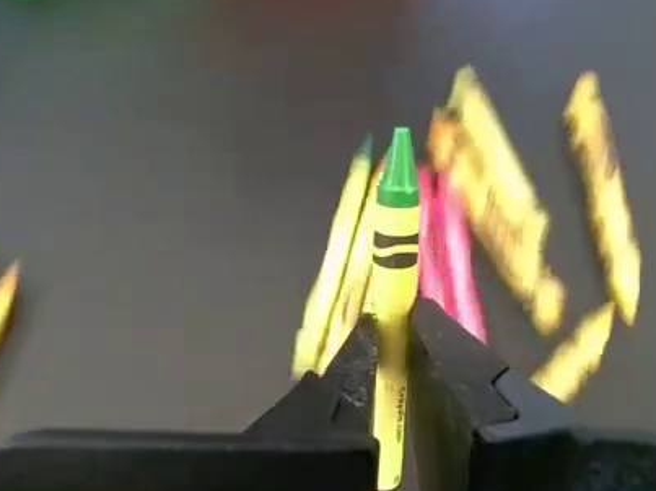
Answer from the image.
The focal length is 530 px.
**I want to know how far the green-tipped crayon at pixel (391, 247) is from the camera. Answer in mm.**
102 millimetres

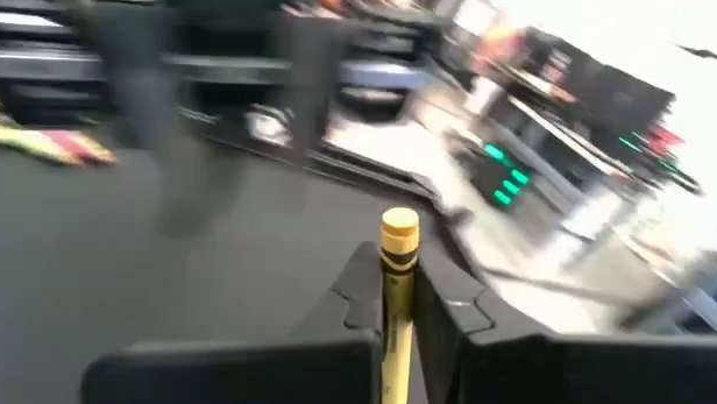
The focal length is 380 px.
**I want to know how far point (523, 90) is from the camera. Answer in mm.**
3932 millimetres

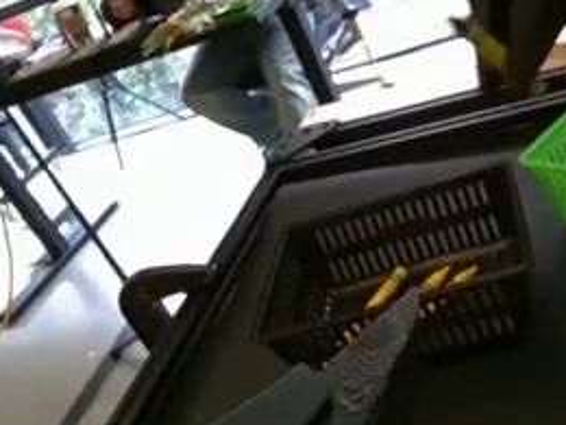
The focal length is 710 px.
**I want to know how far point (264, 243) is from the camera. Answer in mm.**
569 millimetres

